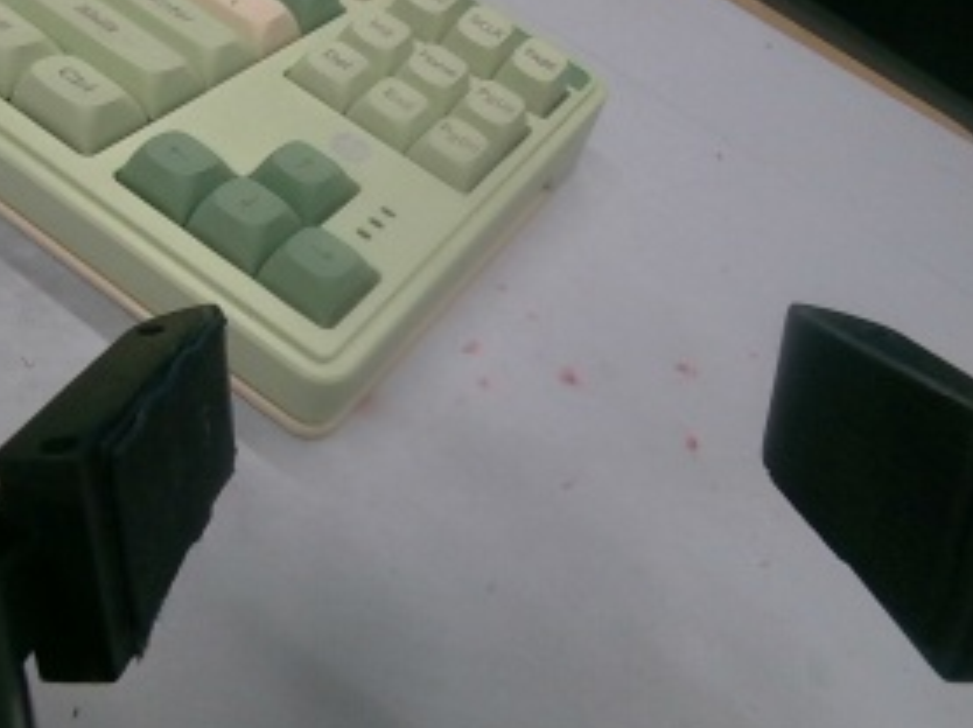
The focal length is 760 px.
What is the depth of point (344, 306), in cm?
15.6
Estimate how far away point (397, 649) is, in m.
0.141
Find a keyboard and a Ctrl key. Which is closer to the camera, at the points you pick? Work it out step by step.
Keyboard: at (246, 110), depth ~ 18.5 cm
Ctrl key: at (71, 99), depth ~ 16.0 cm
Compare the depths: 16.0 < 18.5
Closer: Ctrl key
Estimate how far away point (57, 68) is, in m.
0.164
